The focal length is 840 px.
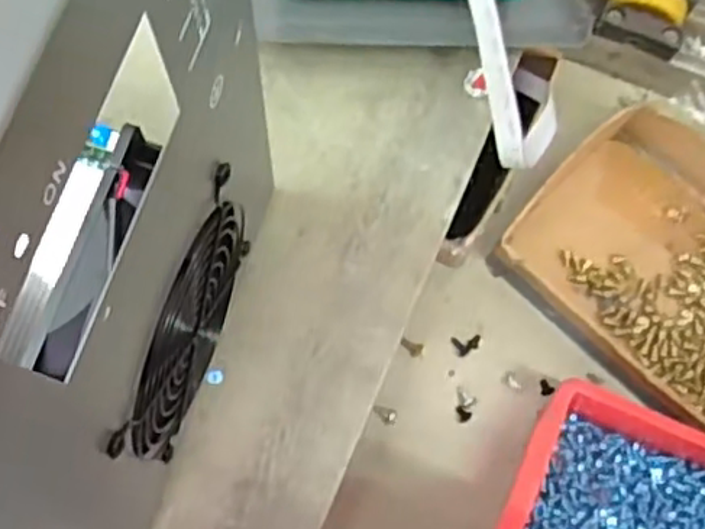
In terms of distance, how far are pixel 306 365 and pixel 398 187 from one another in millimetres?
114

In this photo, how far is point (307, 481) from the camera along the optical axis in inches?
16.84

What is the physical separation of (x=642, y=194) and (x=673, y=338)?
9.4 centimetres

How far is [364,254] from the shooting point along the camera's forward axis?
1.520ft

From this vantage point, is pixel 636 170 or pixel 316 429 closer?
pixel 316 429

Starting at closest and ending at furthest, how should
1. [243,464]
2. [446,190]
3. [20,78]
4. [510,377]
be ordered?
[20,78] < [243,464] < [446,190] < [510,377]

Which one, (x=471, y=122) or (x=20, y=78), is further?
(x=471, y=122)

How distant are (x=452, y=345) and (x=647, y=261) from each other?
0.136m

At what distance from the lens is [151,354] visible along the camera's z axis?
30.4 centimetres

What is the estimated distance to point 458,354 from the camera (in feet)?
1.745

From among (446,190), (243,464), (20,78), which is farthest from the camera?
(446,190)

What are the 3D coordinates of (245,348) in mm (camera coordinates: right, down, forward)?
(-58, 45, 446)

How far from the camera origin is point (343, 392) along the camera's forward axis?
1.447 feet

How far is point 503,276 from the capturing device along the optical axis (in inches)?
21.48

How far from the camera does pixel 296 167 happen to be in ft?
1.550

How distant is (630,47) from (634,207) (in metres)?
0.105

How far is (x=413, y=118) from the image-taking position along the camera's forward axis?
48.7 centimetres

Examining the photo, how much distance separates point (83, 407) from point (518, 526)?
0.903 ft

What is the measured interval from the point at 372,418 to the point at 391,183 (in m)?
0.147

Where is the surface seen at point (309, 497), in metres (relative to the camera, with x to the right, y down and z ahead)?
(-0.023, 0.118, 0.425)

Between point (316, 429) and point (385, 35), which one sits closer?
point (316, 429)

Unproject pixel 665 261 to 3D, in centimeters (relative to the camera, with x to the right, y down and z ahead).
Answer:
(19.7, -0.2, 54.8)

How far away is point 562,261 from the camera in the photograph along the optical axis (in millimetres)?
544
